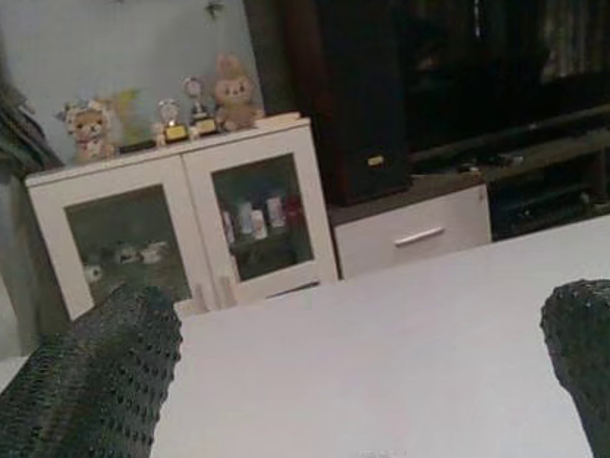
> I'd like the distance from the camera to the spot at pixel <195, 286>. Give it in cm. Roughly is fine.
about 135 cm
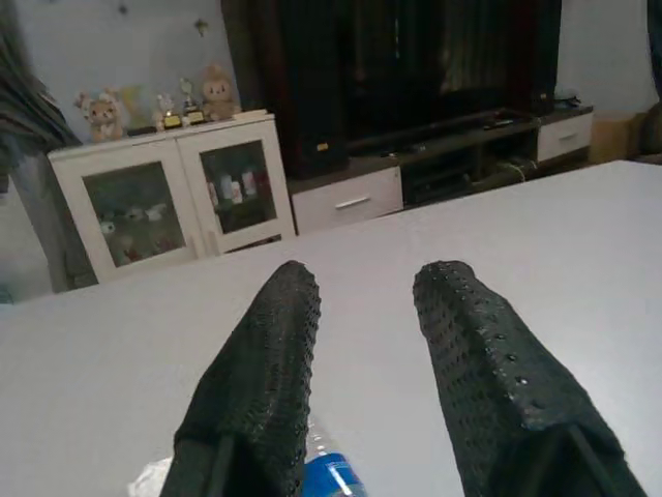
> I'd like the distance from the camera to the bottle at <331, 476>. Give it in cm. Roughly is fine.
about 23 cm
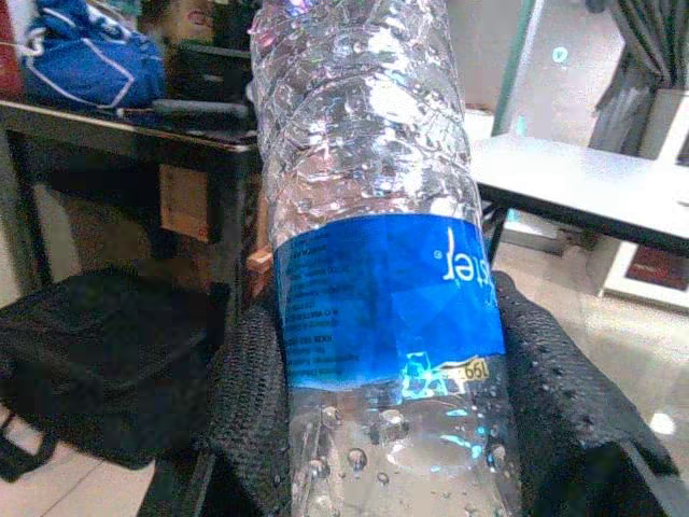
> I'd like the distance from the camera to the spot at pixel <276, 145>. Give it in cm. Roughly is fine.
about 9 cm
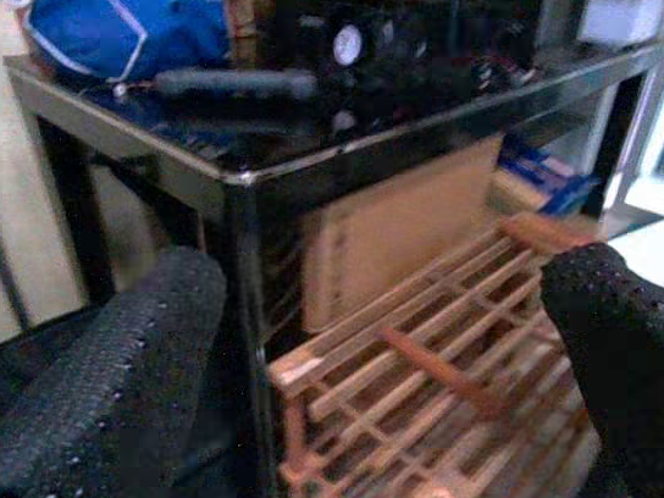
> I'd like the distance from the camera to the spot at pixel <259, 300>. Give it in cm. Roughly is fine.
about 53 cm
